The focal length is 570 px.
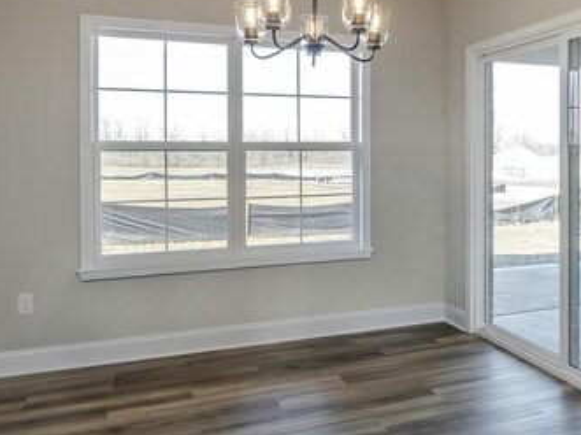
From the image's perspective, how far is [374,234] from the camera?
438cm

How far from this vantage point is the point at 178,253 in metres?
4.04

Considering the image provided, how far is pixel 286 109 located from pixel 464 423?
2.39 meters

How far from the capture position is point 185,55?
3.94m

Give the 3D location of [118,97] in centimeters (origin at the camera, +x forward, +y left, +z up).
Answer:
(386, 111, 80)

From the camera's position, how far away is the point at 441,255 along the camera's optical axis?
454 centimetres

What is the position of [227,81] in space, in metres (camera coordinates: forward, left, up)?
(4.01, 0.43, 0.96)

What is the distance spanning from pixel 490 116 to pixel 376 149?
0.89 m

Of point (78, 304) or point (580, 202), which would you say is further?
point (78, 304)

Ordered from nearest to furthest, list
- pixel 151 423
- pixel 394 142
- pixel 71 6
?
pixel 151 423
pixel 71 6
pixel 394 142

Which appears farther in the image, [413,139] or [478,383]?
[413,139]

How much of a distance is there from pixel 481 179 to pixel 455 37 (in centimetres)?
112

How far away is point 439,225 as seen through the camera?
4.52 m

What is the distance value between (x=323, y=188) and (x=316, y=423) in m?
1.82

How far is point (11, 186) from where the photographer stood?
12.2 feet

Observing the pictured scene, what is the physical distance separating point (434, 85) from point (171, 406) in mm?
2928

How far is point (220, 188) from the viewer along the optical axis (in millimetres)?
4073

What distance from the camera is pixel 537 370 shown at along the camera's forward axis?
3.49m

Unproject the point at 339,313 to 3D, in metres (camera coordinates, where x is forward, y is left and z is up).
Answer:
(4.37, -0.38, -0.71)

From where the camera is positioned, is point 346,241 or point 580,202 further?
point 346,241

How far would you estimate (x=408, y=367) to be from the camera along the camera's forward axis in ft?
12.0

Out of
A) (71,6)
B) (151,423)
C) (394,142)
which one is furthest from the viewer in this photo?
(394,142)

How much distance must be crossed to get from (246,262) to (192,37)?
5.23 ft
